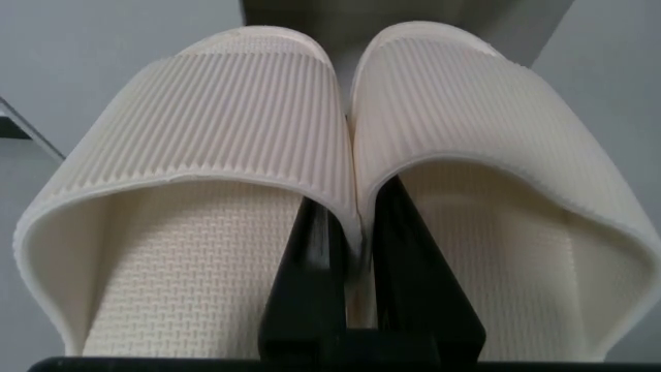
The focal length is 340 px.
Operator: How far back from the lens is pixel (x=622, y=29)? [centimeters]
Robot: 22 centimeters.
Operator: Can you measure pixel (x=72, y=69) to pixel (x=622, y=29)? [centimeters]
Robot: 35 centimeters.
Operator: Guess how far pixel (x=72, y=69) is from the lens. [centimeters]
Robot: 20 centimeters.
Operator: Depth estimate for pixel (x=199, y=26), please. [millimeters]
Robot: 184 millimeters.
